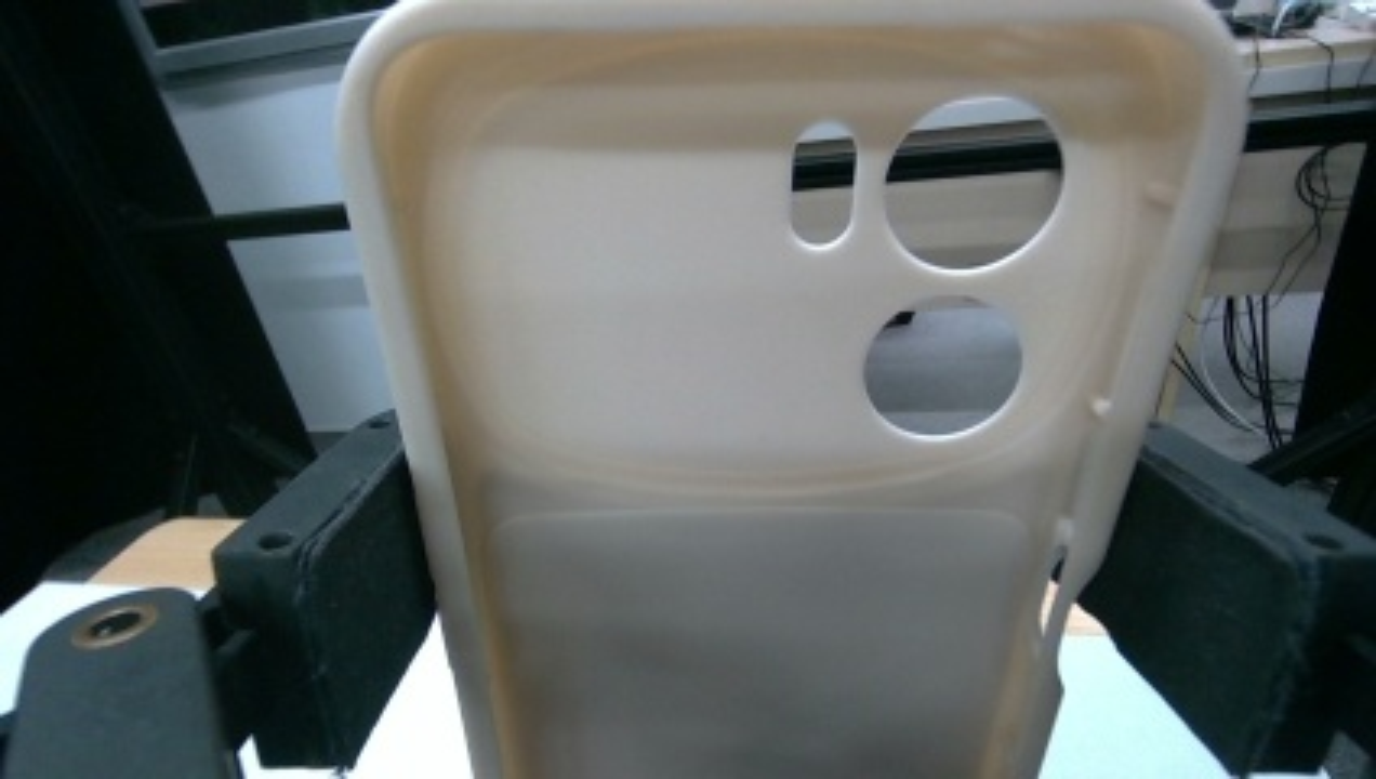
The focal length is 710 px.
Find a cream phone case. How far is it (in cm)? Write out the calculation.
Location: (780, 423)
Edge pixels: (394, 389), (1156, 389)
Size in pixels = 1156 - 394 = 762 px
Physical size ≈ 7.7 cm
Depth = focal length · physical size / size in pixels = 710 · 7.7 / 762 = 7.2 cm
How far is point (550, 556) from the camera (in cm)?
8.2
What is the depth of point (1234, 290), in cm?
123.1
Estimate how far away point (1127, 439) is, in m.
0.073
